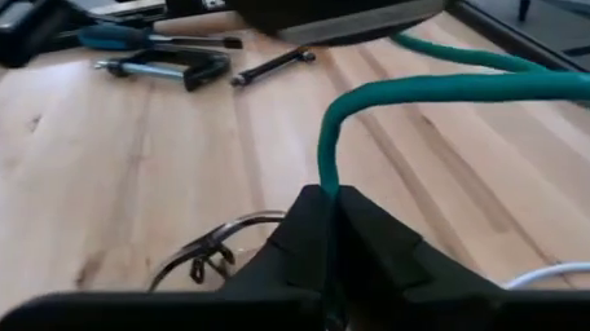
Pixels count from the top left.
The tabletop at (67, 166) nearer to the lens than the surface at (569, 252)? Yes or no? No
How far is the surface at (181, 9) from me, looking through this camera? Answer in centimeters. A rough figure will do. 63 cm from the camera.
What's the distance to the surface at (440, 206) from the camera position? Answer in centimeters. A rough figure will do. 31 cm or so.
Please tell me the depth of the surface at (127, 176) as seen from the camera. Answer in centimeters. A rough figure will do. 37 cm from the camera.
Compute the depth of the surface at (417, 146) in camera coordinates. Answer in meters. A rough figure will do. I'd say 0.36 m.
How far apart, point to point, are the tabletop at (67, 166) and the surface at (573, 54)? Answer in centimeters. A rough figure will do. Best guess: 233 cm.
